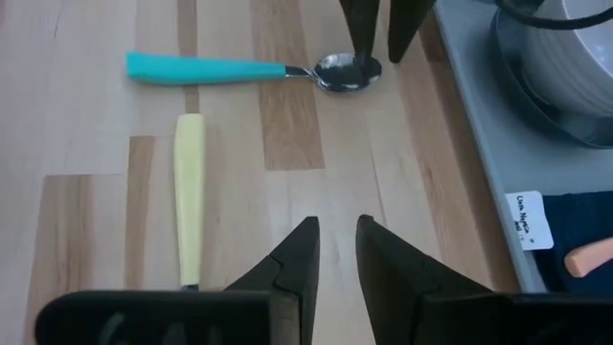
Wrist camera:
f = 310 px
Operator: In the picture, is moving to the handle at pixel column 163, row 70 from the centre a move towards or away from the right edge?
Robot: away from
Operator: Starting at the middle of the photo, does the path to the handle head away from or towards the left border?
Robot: towards
